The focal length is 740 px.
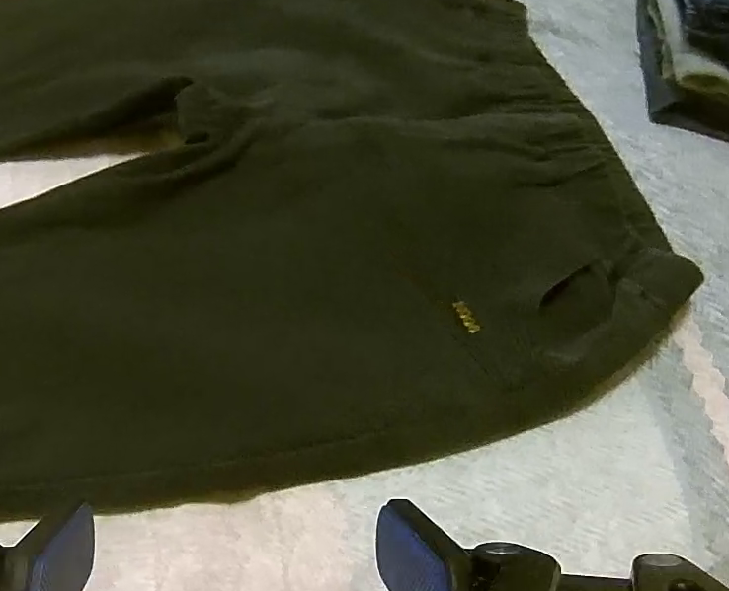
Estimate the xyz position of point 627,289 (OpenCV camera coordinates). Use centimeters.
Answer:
(17.5, -0.6, 46.4)

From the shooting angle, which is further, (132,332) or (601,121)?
(601,121)

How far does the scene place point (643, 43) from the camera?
622mm

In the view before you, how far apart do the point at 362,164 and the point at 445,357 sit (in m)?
0.139

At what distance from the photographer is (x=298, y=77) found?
20.59 inches

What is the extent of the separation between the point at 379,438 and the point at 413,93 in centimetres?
27.2

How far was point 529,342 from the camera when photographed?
17.12 inches

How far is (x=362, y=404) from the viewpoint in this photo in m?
0.402

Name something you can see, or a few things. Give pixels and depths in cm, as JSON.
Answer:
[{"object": "pants", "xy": [88, 267], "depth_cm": 40.9}]

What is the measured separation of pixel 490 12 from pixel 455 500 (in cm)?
42.5

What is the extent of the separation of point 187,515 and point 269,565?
51mm

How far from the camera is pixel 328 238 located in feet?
1.461

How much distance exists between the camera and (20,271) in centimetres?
39.9

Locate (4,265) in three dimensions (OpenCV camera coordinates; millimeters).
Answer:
(-212, -20, 398)

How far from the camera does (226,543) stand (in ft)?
1.190

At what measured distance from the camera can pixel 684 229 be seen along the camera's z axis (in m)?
0.519
